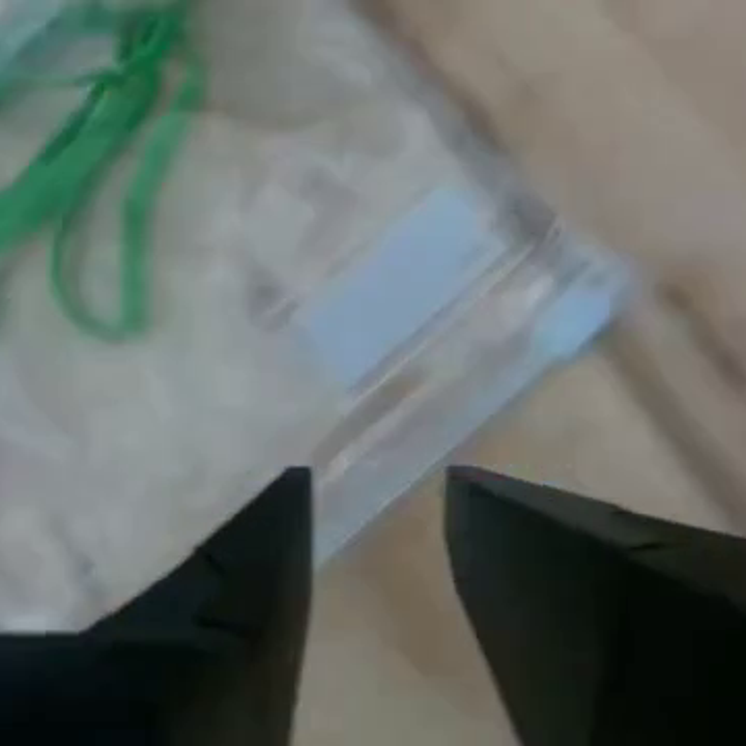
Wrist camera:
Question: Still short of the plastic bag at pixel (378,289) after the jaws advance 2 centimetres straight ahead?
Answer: Yes

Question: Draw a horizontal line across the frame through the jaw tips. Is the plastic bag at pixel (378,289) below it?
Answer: No

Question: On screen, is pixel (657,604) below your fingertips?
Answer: Yes

